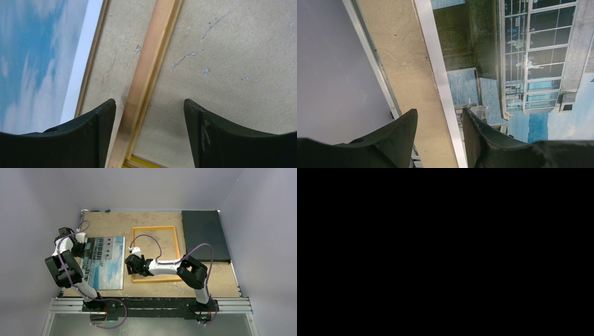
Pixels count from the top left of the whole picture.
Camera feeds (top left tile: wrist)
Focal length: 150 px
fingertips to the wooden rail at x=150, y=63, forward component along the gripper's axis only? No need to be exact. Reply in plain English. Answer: The forward distance from the fingertips along the gripper's axis to the wooden rail at x=150, y=63 is 0.02 m.
